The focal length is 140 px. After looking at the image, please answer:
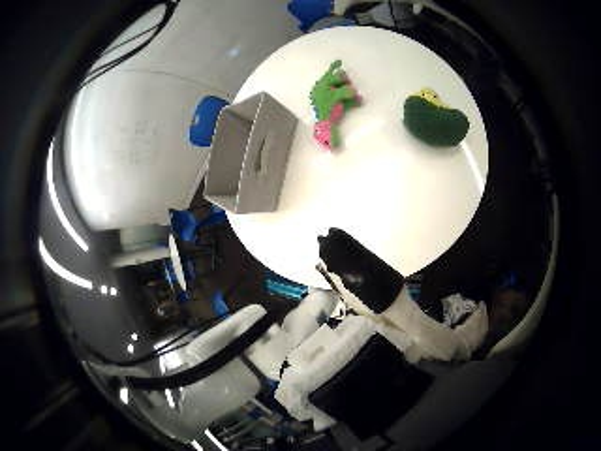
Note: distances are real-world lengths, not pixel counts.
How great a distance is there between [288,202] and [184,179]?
11.021 ft

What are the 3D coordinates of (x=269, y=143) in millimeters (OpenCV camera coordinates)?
(-75, -211, 348)

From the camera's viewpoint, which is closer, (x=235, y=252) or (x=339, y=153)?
(x=339, y=153)

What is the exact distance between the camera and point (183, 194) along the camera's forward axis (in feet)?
9.58

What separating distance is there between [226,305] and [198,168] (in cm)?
269.4

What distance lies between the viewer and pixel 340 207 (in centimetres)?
35.6

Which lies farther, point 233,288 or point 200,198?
point 200,198

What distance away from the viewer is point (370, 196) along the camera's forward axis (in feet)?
1.02

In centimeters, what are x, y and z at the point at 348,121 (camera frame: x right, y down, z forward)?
(13.6, -27.0, 31.6)

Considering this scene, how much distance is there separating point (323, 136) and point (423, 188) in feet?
0.86

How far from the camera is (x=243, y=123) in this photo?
1.529 feet

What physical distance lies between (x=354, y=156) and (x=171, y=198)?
13.475ft

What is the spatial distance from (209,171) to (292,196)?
31.7 cm

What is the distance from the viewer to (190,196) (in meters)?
3.16

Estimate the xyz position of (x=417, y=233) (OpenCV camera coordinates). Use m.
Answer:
(0.269, 0.027, 0.256)

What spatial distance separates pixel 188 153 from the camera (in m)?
2.04

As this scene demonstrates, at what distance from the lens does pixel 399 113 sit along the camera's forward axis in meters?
0.24

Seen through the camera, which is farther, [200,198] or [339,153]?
[200,198]

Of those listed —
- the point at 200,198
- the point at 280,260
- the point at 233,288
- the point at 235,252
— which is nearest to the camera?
the point at 280,260

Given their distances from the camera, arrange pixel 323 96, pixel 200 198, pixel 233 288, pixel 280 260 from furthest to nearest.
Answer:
pixel 200 198, pixel 233 288, pixel 280 260, pixel 323 96

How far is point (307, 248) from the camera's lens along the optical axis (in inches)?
16.73

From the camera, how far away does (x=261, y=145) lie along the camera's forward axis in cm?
33.3

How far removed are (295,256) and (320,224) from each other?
138 millimetres
